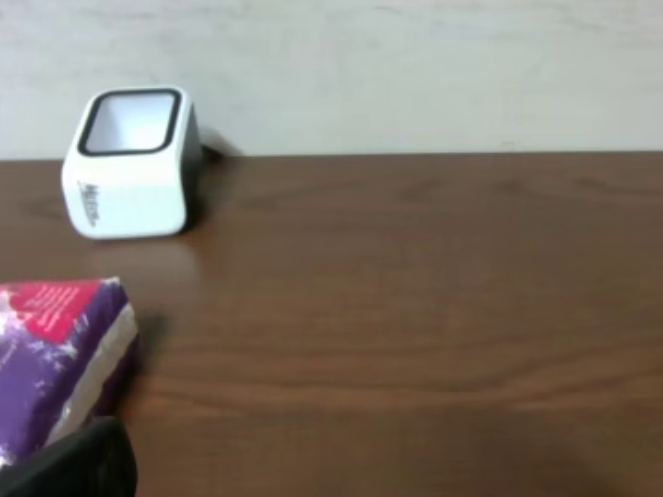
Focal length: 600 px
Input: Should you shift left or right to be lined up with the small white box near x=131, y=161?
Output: Left.
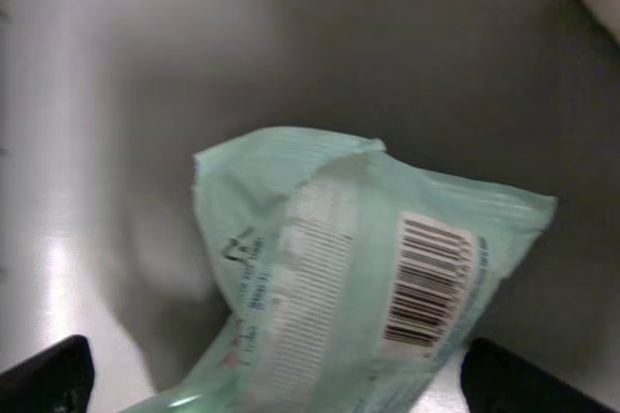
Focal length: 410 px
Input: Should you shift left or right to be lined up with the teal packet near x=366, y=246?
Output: Right.
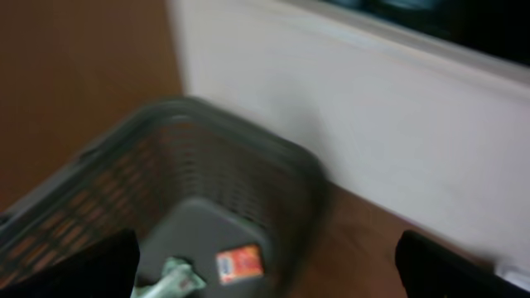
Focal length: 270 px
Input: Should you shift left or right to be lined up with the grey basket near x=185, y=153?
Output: Left.
